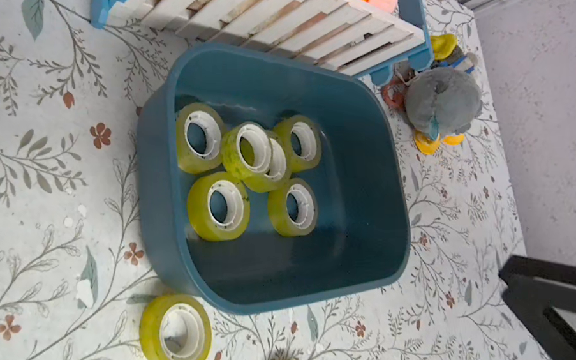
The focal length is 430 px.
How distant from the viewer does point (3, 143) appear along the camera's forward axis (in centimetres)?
22.9

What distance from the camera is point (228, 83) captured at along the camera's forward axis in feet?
1.111

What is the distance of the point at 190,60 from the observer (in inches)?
10.70

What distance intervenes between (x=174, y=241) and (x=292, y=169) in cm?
18.3

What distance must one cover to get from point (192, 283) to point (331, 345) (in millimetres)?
211

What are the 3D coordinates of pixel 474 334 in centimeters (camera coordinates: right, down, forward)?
(22.5, 18.0, 62.3)

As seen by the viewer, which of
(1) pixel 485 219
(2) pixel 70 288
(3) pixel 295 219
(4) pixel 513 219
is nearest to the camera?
(2) pixel 70 288

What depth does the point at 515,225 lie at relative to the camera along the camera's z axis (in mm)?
793

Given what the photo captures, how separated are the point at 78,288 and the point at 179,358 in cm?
8.0

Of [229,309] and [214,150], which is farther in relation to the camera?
[214,150]

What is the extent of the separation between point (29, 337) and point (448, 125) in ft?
1.654

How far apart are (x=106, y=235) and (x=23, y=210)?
5.6 centimetres

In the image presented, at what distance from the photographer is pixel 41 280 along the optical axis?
0.236 meters

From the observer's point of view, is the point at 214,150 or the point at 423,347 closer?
the point at 214,150

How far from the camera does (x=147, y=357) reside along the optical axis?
0.912ft

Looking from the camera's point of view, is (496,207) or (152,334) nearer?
(152,334)

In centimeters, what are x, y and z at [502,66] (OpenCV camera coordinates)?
(38.8, -20.5, 90.4)

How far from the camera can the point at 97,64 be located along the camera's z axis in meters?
0.285

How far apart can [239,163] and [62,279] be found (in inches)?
5.77

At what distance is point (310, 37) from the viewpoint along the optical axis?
388 mm

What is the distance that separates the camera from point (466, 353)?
0.596 m

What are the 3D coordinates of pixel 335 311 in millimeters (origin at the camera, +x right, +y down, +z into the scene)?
(38, 115, 433)

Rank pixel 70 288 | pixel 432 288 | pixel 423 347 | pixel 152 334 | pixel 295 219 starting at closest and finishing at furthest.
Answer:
pixel 70 288
pixel 152 334
pixel 295 219
pixel 423 347
pixel 432 288
